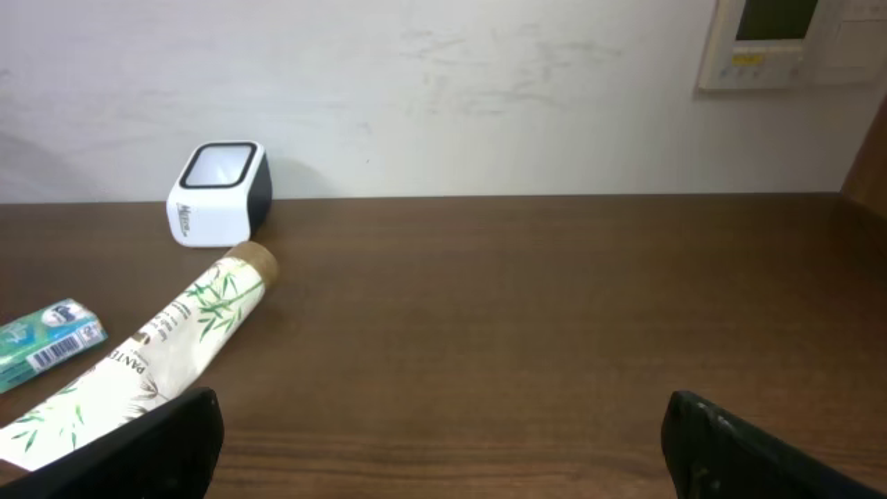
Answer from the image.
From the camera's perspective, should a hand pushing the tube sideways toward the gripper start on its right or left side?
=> left
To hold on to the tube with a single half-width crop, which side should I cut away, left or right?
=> right
